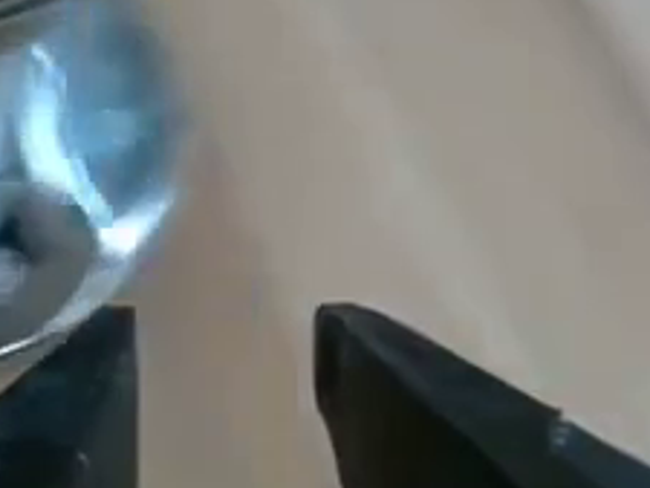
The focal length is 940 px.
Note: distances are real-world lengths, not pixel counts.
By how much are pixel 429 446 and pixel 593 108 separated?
0.18 metres

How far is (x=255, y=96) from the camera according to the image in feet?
0.67

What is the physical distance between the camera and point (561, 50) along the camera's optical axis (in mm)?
244

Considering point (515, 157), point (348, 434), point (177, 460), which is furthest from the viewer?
point (515, 157)

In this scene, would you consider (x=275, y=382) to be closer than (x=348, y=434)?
No

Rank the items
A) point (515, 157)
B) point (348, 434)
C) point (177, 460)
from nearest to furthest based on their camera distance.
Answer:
point (348, 434)
point (177, 460)
point (515, 157)

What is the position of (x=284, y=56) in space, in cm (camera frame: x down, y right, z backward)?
(-4.2, -1.0, -21.2)

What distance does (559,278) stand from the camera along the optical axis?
0.716 ft

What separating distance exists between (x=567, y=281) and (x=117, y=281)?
0.336 feet

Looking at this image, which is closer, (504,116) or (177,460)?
(177,460)

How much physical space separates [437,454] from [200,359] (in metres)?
0.10

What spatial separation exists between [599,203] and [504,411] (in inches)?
6.28

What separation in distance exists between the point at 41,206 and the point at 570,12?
0.15m

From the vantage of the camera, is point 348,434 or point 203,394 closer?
point 348,434

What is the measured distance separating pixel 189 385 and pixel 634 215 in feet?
0.38

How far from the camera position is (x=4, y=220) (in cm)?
15.8

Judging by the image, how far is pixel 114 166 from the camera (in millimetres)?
169

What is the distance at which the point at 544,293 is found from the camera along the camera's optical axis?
0.21 m

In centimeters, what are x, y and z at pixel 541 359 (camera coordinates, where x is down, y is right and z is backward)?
(2.4, 4.4, -20.8)

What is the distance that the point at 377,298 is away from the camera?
19.8 centimetres

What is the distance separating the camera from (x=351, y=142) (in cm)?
21.0

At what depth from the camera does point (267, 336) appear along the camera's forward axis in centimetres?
18.6

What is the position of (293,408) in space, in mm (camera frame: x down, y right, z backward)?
(31, -7, -182)
